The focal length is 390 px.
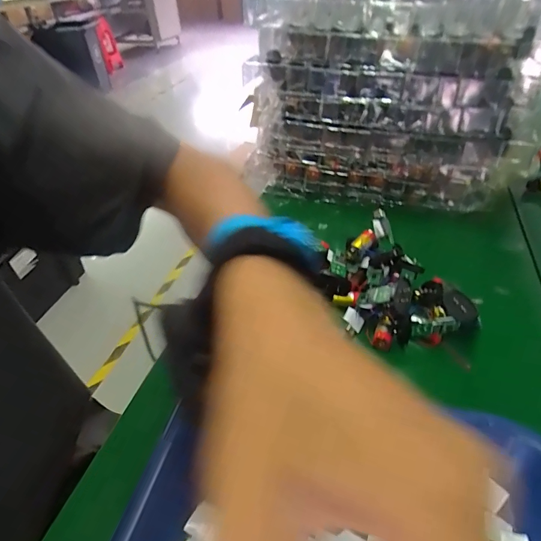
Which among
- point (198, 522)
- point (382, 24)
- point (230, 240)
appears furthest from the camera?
point (382, 24)

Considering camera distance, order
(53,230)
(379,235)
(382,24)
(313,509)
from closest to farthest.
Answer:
(313,509)
(53,230)
(379,235)
(382,24)

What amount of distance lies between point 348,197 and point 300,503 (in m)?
0.458

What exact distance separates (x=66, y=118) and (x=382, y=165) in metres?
0.352

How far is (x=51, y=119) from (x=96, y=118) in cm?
2.7

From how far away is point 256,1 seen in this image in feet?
1.365

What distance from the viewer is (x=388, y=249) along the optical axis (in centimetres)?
36.1

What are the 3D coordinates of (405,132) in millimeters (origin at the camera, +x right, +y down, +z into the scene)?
(154, -158, 437)

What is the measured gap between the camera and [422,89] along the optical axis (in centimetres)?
40.1

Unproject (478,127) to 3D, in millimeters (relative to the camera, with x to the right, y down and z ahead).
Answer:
(230, -158, 420)

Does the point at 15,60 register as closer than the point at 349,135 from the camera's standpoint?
Yes

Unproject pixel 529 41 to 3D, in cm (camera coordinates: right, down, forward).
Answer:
(27.2, -24.0, 39.6)

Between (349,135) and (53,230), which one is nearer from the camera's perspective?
(53,230)

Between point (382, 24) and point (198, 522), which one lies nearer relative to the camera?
point (198, 522)

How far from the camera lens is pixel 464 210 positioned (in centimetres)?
47.9

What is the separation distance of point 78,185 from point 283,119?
10.99 inches

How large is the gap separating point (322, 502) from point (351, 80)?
1.391 feet

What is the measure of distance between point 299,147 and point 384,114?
0.109 meters

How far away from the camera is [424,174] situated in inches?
18.69

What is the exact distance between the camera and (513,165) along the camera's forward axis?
44.8 centimetres

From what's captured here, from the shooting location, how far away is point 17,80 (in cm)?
22.3

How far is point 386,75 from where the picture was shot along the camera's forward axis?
412 mm

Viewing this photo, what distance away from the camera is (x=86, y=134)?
0.820 ft
